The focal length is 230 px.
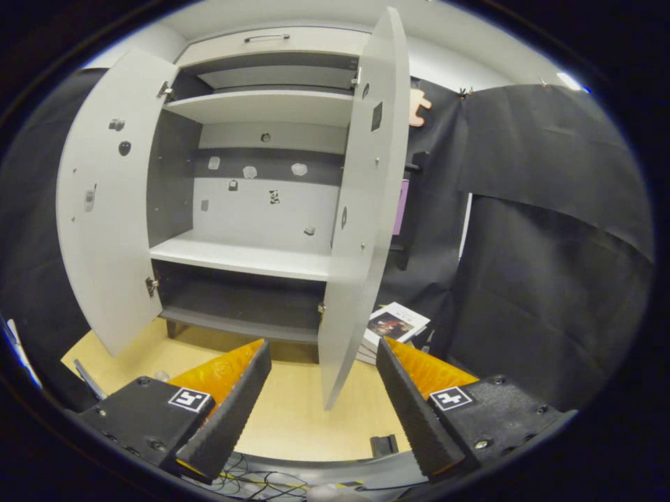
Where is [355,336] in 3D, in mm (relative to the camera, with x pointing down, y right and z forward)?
(114, 26, 247)

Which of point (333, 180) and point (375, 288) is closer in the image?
point (375, 288)

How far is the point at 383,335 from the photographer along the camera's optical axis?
62.3cm

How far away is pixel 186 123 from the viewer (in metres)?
0.45

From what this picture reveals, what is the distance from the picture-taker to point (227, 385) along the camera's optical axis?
3.18 inches

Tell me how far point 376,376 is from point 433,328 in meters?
0.74

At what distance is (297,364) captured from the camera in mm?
599

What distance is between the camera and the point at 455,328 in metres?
0.89

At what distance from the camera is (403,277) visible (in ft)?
3.59

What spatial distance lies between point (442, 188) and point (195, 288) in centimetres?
117.4

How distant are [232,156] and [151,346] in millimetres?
801

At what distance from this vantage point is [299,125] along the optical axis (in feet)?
1.99

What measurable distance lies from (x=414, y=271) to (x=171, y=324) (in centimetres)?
108.9

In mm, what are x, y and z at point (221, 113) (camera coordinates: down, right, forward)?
(-456, -315, 467)

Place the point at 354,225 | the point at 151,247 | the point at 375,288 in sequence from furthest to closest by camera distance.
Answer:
the point at 151,247, the point at 354,225, the point at 375,288

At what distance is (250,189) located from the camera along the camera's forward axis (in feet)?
2.19

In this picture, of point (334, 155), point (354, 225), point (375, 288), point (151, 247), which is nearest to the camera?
point (375, 288)

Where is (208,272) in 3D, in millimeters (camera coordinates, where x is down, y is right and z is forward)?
(92, -472, 738)

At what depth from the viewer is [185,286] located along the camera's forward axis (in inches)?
25.47

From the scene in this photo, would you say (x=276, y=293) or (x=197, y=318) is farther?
(x=276, y=293)

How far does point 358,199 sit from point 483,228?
788 millimetres

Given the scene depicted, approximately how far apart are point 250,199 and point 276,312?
1.386 feet

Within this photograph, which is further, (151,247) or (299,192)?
(299,192)
